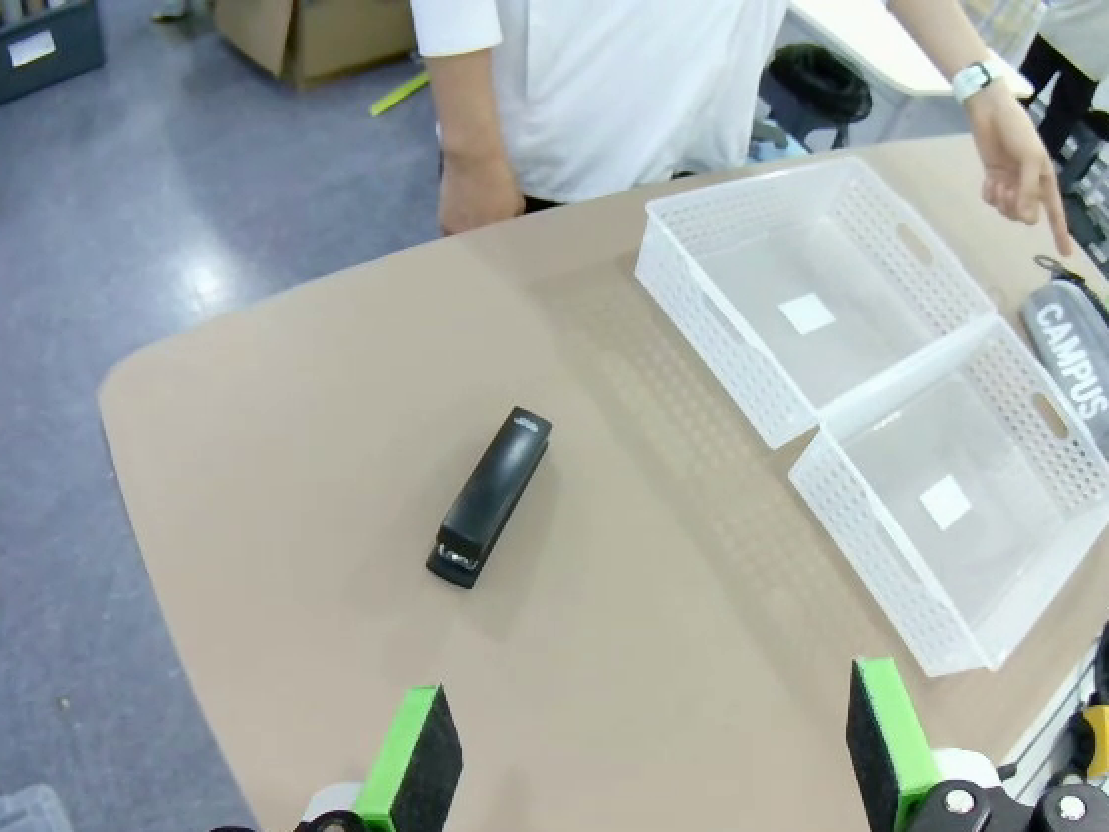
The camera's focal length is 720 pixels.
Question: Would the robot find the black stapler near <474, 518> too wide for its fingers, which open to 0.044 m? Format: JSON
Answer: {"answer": false}

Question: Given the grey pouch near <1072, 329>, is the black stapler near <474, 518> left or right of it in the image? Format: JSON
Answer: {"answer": "left"}

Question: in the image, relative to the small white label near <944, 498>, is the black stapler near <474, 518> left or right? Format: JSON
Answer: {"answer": "left"}

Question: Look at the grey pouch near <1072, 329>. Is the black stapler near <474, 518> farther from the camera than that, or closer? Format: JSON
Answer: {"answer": "closer"}

